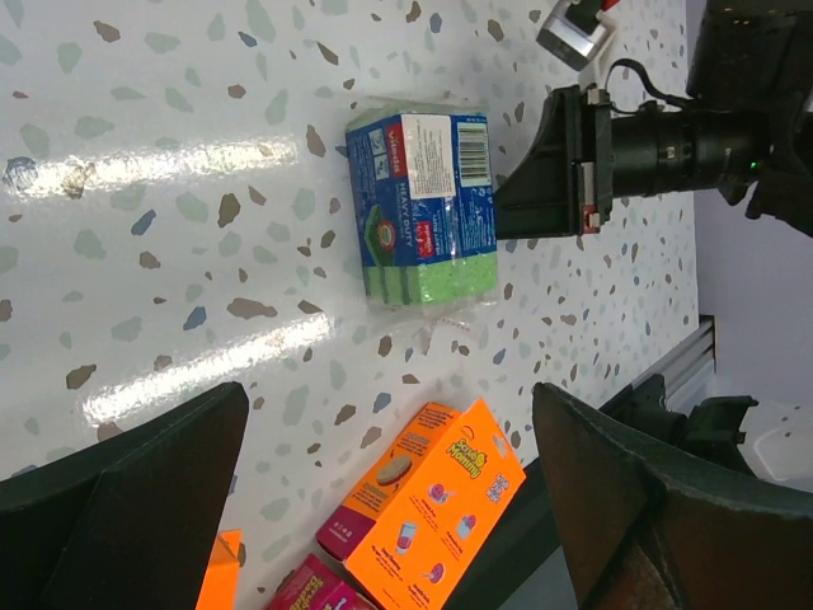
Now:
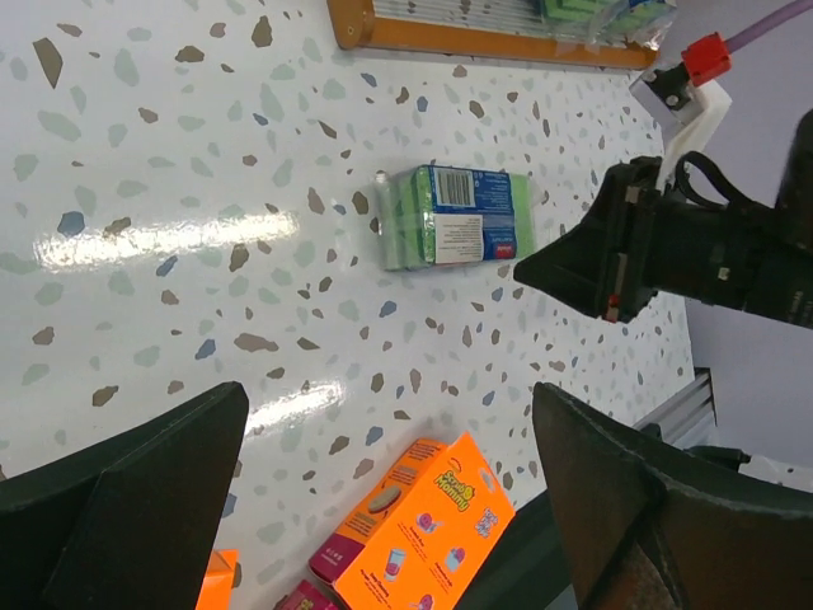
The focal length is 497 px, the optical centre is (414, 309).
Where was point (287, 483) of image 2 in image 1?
[291, 458]
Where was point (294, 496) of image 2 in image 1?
[298, 470]
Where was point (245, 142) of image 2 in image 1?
[231, 69]
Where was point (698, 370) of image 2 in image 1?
[702, 318]
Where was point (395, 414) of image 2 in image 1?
[404, 379]
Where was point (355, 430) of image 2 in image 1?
[361, 397]
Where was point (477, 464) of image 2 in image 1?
[489, 430]
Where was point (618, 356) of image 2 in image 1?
[628, 307]
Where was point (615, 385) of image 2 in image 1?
[623, 337]
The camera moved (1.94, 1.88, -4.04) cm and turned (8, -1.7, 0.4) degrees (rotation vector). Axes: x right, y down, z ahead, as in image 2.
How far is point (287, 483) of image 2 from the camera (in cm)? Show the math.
Same point in image 1: (291, 458)
Lens distortion: small
Corrected for the turn = (291, 458) rotated by (-8, 1.7, -0.4) degrees = (302, 537)
Shift in y = 537 - 483 = 54 px
Pixels from centre = 537 - 309 = 228 px
Depth = (focal length * move down - pixels from centre * move ahead) / shift = (497 * 1.88 - 228 * (-4.04)) / 54 = (934.36 - (-921.12)) / 54 = 1855.48 / 54 = 34.4 cm
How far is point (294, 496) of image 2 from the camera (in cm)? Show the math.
Same point in image 1: (298, 470)
Lens distortion: small
Corrected for the turn = (298, 470) rotated by (-8, 1.7, -0.4) degrees = (309, 550)
Shift in y = 550 - 496 = 54 px
Pixels from centre = 550 - 309 = 241 px
Depth = (focal length * move down - pixels from centre * move ahead) / shift = (497 * 1.88 - 241 * (-4.04)) / 54 = (934.36 - (-973.64)) / 54 = 1908 / 54 = 35.3 cm
